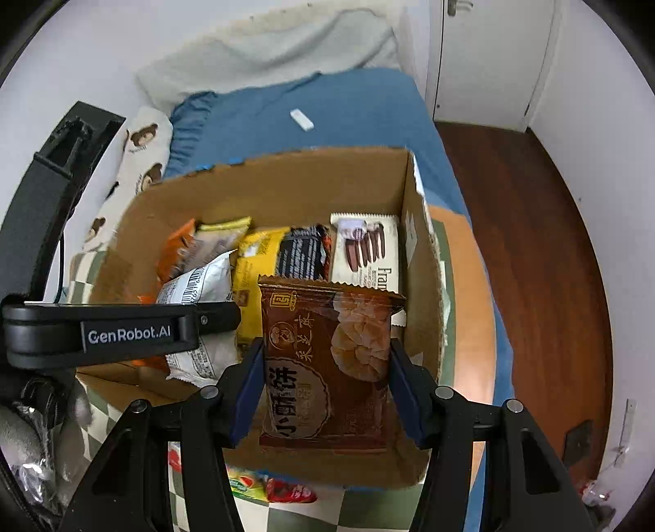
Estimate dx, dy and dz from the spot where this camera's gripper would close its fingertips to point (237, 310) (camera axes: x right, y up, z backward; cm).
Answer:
(-5.6, 1.5, -2.4)

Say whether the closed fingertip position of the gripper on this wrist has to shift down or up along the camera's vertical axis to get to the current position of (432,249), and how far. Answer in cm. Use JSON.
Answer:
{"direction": "up", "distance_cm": 5.3}

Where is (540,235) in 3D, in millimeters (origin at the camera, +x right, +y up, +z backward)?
(1164, 225, -980)

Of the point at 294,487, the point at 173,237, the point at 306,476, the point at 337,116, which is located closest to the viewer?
the point at 306,476

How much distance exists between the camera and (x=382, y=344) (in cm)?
10.4

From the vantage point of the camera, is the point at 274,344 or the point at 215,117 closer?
the point at 274,344

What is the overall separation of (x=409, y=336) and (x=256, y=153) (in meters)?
0.868

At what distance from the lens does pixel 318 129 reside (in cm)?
81.3

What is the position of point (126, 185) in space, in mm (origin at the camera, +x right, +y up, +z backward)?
(-880, 408, -816)

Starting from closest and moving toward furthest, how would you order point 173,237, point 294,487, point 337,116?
1. point 294,487
2. point 173,237
3. point 337,116

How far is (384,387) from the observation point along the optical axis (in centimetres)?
10.2

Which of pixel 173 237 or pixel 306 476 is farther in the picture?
pixel 173 237

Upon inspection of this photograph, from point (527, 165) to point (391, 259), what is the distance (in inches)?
67.58

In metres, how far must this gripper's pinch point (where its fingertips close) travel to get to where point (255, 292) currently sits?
0.119

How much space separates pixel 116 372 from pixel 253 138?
0.921 meters

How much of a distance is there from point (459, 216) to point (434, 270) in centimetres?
18.8

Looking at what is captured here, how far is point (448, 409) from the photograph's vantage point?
0.065 meters

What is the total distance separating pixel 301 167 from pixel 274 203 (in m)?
0.057

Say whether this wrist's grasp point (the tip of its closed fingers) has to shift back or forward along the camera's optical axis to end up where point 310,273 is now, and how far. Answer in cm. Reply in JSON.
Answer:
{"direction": "forward", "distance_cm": 9.1}

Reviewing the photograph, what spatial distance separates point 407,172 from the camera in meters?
0.207

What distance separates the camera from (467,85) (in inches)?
40.01

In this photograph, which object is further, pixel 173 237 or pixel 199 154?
pixel 199 154

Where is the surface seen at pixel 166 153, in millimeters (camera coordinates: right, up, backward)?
(-727, 567, -898)

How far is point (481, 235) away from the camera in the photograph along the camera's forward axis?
3.446ft

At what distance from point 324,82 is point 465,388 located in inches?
49.52

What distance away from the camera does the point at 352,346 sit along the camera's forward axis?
104mm

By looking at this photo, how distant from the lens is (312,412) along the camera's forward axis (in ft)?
0.330
